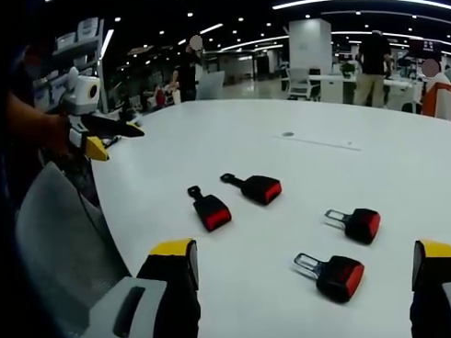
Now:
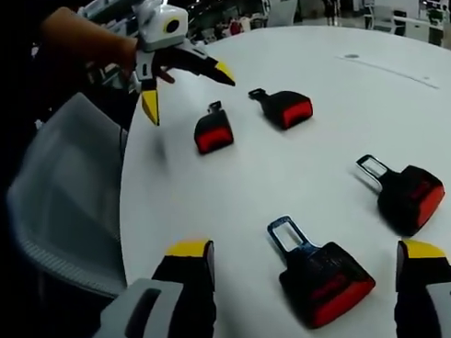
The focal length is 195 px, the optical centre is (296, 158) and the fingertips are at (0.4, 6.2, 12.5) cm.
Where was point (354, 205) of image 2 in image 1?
[332, 238]
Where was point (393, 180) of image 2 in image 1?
[349, 219]
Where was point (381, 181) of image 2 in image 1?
[343, 221]
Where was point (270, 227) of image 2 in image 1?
[295, 261]
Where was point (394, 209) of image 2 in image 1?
[356, 232]
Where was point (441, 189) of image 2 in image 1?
[377, 215]
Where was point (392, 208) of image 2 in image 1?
[355, 232]
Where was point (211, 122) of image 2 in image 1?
[209, 206]
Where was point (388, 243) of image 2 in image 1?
[360, 250]
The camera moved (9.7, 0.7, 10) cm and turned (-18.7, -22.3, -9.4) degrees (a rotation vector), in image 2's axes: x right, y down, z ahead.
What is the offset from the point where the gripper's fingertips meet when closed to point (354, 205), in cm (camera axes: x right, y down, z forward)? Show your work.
In image 1: (332, 238)
Lens distortion: small
With the camera's turn undone = (332, 238) rotated by (18.7, 22.3, 9.4) degrees = (404, 188)
Shift in x = 404 − 354 = 50 px
Pixels from centre = 404 − 296 = 108 px
Depth = (focal length × move right − pixels from centre × move ahead) / shift = (195 × 9.7 − 108 × 10) / 50 = (1891.5 − 1080) / 50 = 811.5 / 50 = 16.2 cm
Right of the camera ≈ 5.1 cm
Down from the camera ≈ 4.1 cm
Offset = (right, down, depth) − fingertips = (5.1, 4.1, 16.2) − (0.4, 6.2, 12.5) = (4.7, -2.1, 3.7) cm
Between the fingers? no
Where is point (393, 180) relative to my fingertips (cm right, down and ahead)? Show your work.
In image 1: (349, 219)
Lens distortion: too large to triangulate
Depth by eye ≈ 15.6 cm
Right of the camera ≈ 8.5 cm
Down from the camera ≈ 1.9 cm
Offset = (right, down, depth) − fingertips = (8.5, 1.9, 15.6) − (0.4, 6.2, 12.5) = (8.1, -4.3, 3.1) cm
Between the fingers? no
